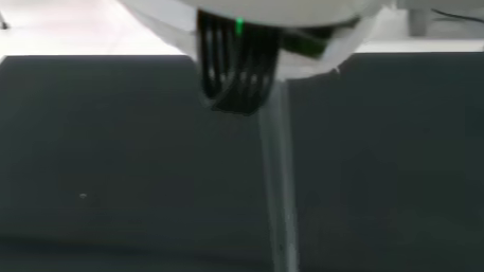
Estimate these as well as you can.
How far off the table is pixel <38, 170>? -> 0.0 cm
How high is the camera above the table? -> 40.2 cm
